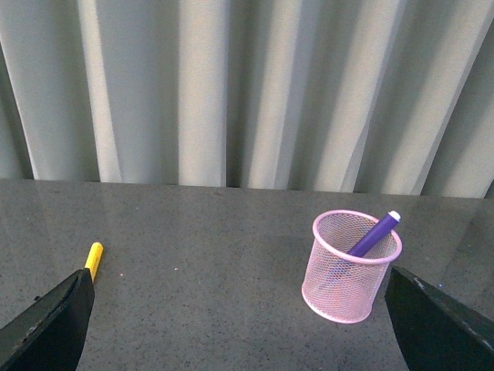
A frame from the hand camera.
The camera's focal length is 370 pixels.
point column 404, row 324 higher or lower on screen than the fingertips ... lower
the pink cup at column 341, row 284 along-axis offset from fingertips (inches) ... 8
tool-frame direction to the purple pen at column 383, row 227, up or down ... down
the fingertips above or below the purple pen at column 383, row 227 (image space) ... below
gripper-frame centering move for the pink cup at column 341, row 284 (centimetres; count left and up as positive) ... [-14, -19]
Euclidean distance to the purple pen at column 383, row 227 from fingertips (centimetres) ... 34
